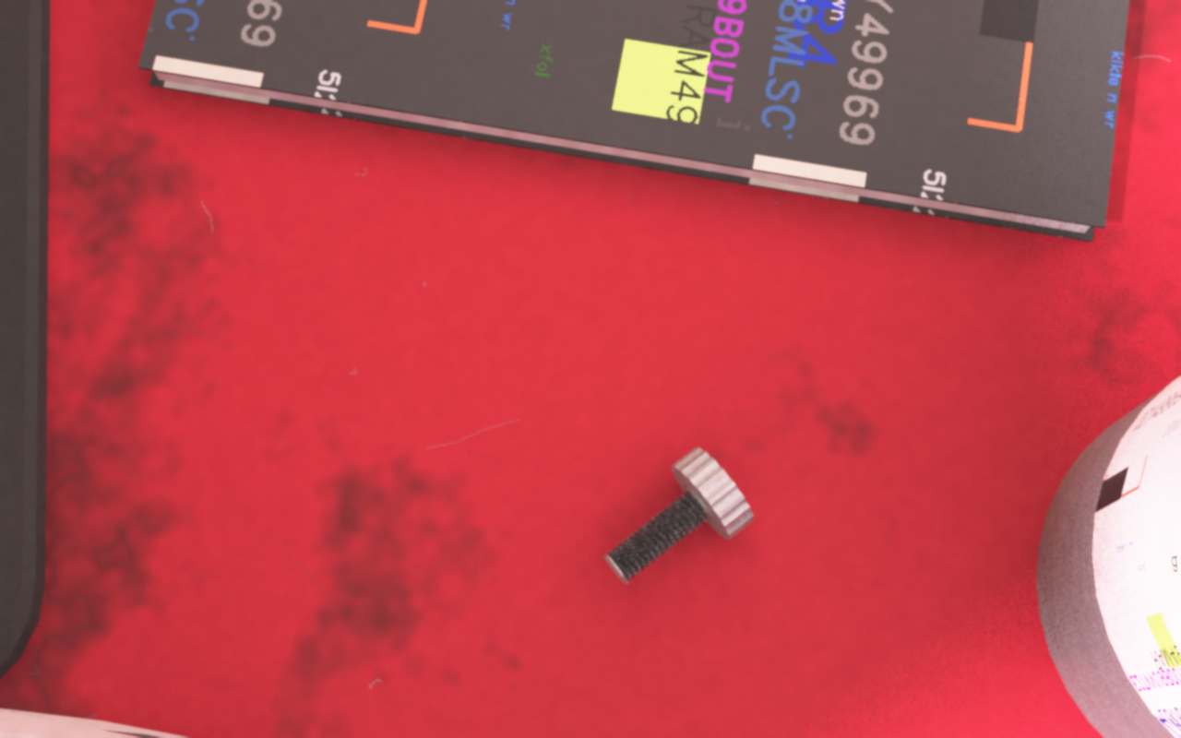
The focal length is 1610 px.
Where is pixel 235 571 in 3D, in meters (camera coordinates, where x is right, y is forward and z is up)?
(-0.075, 0.339, -0.043)

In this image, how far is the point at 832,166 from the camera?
0.350 meters

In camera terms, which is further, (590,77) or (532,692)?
(590,77)

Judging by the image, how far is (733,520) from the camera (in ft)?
1.066

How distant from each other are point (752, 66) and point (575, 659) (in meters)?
0.135

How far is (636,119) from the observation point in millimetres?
353

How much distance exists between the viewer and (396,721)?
331 mm

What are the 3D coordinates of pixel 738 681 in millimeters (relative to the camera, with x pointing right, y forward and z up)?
(31, 332, -64)

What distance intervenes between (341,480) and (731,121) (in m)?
0.115

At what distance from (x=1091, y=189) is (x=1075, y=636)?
98 millimetres

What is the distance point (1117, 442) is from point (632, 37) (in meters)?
0.136

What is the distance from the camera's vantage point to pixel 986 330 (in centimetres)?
35.1

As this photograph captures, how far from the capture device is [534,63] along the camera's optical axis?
356 mm

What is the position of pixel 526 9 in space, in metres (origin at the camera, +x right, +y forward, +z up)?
(-0.014, 0.359, 0.080)

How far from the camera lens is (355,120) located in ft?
1.194

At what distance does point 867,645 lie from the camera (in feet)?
1.096

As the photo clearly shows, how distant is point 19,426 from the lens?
337 millimetres

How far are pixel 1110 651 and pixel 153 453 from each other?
19.9 centimetres

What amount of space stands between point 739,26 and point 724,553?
117 millimetres

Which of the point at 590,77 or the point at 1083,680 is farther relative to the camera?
the point at 590,77
